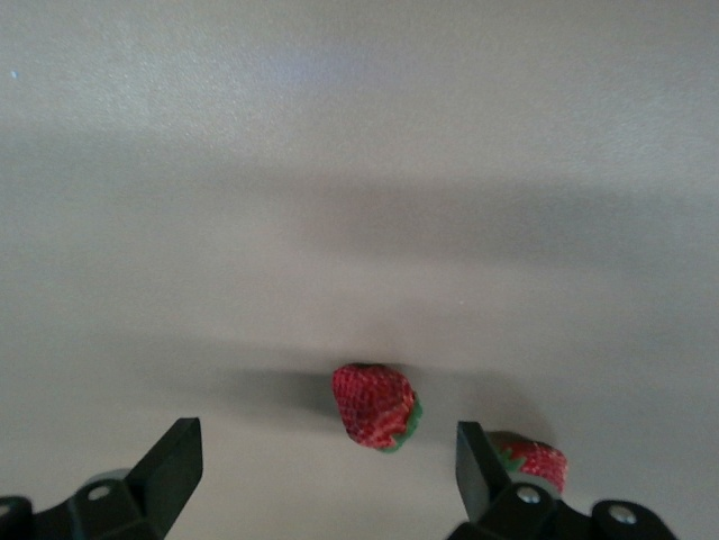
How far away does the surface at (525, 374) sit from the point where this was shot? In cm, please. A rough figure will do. about 19 centimeters
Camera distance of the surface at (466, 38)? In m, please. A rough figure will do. about 0.15 meters
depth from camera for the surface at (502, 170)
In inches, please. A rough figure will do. about 6 inches
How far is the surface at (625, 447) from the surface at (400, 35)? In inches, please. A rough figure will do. about 8 inches
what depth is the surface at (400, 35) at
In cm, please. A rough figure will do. about 15 centimeters
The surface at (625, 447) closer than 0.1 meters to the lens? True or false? false
